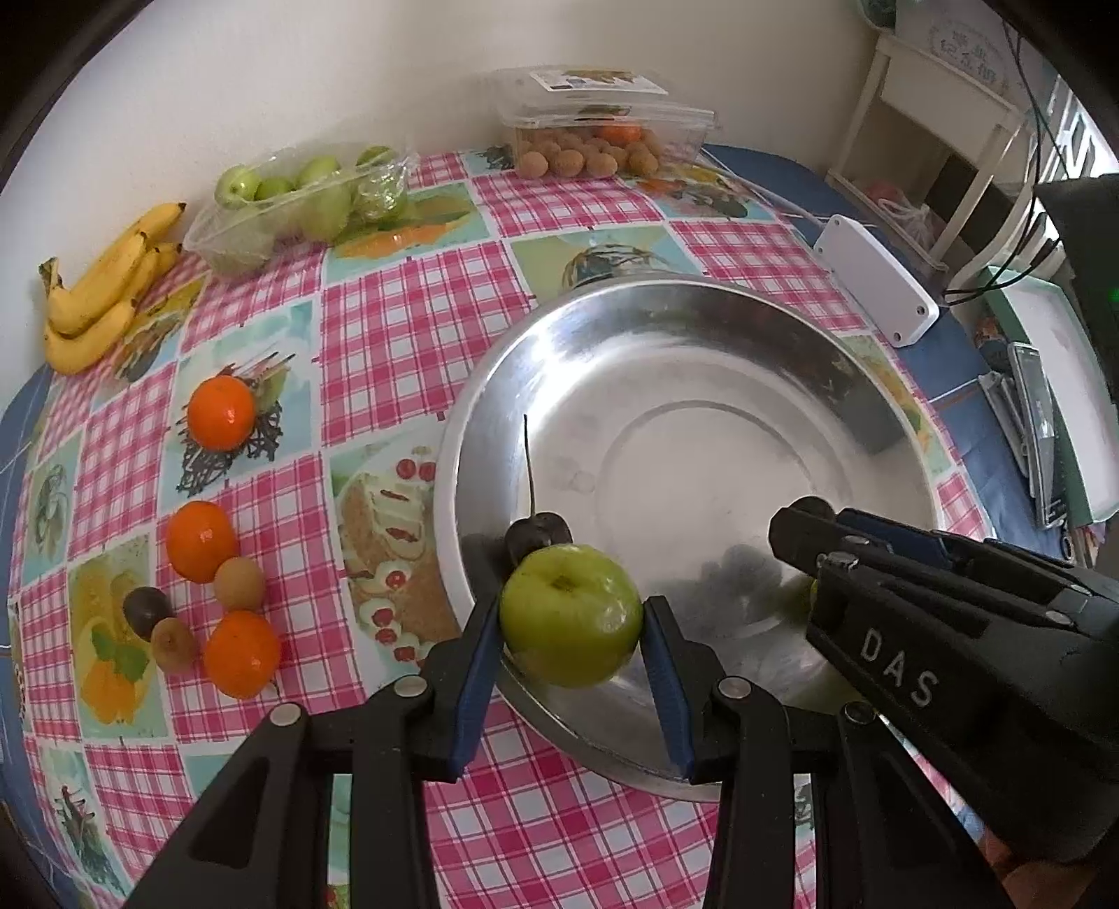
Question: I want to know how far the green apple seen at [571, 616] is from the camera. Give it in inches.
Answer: Close to 3.8 in.

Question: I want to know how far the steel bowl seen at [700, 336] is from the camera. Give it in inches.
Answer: Close to 8.2 in.

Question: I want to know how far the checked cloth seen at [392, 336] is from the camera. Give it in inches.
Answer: Close to 8.2 in.

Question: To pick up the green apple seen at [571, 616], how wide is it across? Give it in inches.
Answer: My estimate is 1.4 in.

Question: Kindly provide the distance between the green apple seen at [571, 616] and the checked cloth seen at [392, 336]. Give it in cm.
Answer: About 18.5 cm apart.

